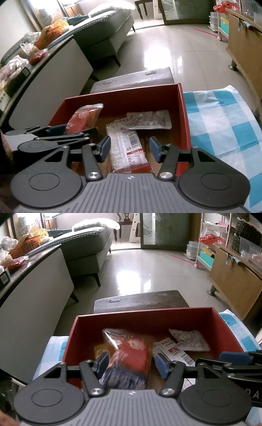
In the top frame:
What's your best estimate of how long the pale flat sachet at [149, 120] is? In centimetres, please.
9.0
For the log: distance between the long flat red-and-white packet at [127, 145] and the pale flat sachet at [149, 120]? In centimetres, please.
6.4
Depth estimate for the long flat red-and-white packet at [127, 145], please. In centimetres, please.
20.2
